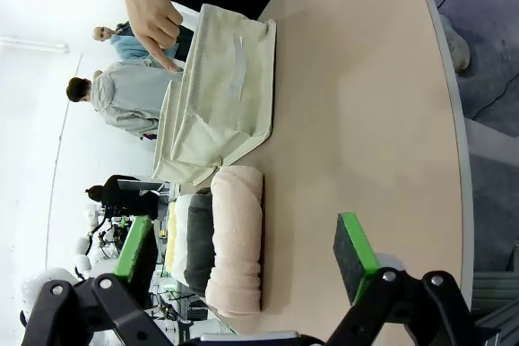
gripper opening for the pink towel at (x=234, y=237): 7cm
